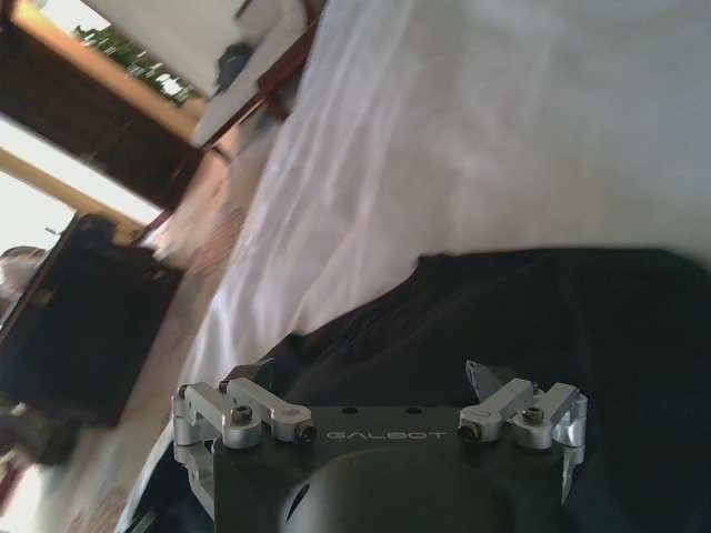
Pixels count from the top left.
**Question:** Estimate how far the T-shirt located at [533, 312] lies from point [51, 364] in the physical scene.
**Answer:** My estimate is 114.8 in.

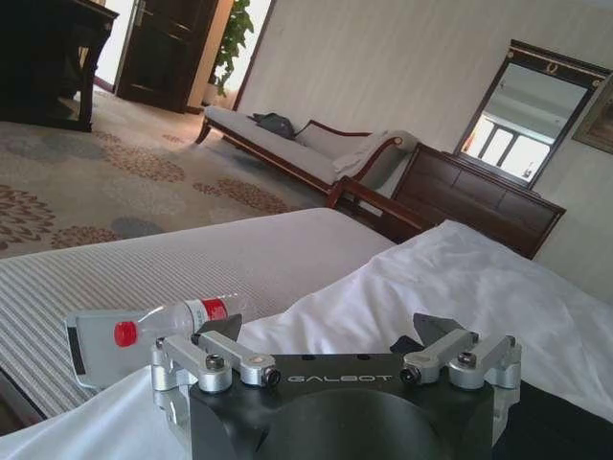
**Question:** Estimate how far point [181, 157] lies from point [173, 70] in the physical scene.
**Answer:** My estimate is 74.0 in.

